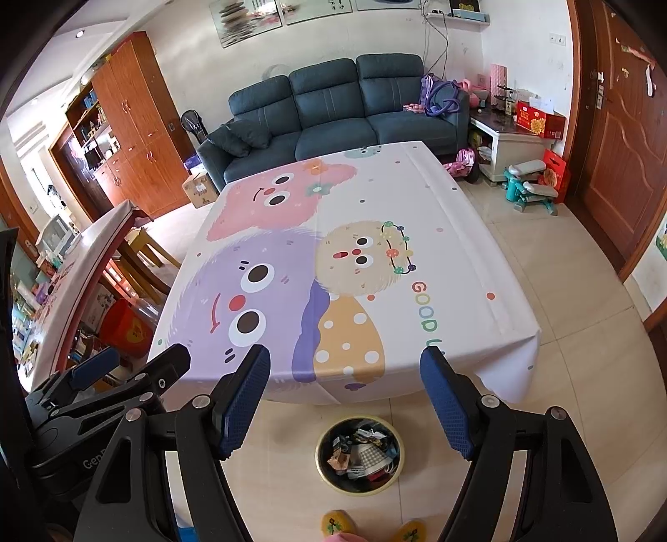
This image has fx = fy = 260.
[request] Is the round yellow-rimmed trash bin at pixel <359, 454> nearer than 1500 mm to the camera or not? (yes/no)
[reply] yes
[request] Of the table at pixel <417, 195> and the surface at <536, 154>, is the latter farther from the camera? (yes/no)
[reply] yes
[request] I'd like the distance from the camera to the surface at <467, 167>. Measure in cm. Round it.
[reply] ~152 cm
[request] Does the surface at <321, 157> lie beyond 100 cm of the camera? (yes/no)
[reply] no
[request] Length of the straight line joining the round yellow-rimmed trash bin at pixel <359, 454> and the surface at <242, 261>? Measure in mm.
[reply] ~649 mm
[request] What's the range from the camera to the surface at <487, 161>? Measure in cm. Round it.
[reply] ~160 cm
